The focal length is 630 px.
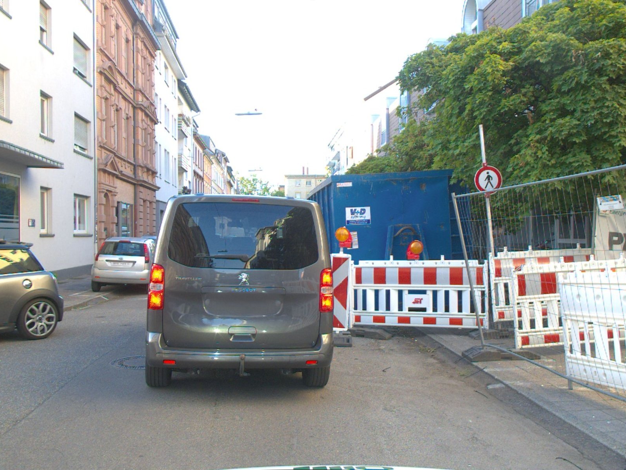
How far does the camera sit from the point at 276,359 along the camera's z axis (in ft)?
18.8

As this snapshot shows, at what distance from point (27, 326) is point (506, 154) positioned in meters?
7.51

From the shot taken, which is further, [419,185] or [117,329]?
[419,185]

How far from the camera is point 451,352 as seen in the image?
8.53 metres

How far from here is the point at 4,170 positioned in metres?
16.5

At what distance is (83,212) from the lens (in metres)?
24.7

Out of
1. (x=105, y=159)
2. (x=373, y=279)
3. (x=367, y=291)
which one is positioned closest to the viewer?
(x=373, y=279)

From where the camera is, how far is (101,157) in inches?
1014

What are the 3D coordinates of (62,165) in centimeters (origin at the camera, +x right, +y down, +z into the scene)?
(-716, -188, 1801)

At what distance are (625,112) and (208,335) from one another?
6.17 meters

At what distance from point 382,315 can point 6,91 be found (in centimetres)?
1267

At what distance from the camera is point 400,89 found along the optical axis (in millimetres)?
11804

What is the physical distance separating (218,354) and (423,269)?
16.2ft

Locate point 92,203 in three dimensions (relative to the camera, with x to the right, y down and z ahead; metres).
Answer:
(-8.67, -1.19, 24.82)

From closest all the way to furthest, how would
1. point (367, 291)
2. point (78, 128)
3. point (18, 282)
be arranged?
point (18, 282)
point (367, 291)
point (78, 128)

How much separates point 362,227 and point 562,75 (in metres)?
4.07

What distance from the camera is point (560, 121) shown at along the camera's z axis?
867cm

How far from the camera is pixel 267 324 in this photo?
584 centimetres

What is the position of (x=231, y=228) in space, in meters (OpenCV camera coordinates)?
(-0.76, -0.06, 5.83)

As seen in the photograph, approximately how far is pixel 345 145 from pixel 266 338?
66.0 meters

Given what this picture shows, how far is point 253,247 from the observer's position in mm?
5827

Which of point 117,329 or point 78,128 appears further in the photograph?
point 78,128
